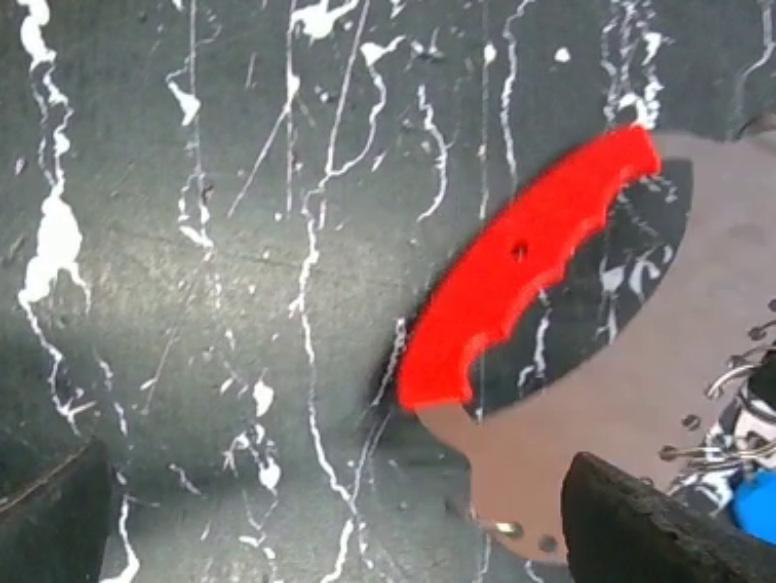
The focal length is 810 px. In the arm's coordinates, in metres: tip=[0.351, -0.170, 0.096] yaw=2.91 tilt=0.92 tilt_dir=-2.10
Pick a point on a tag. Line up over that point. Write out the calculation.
Tag: pixel (764, 510)
Going straight down, the gripper lands at: (233, 434)
Offset right in the image ≈ 0.190 m
Offset up in the image ≈ -0.032 m
Image right, in the arm's axes = (cos(yaw), sin(yaw)) = (cos(2.91), sin(2.91)) = (-0.973, 0.230)
Image up, in the arm's axes = (-sin(yaw), cos(yaw)) = (-0.230, -0.973)
Move = offset right × image right + offset up × image up = 0.190 × (-0.973, 0.230) + (-0.032) × (-0.230, -0.973) = (-0.178, 0.075) m
New position = tip + move = (0.351, -0.170) + (-0.178, 0.075) = (0.173, -0.095) m
Length of the move = √((-0.178)² + 0.075²) = 0.193 m
Lined up before the move (within 0.02 m)? 0.193 ≥ 0.02, so no
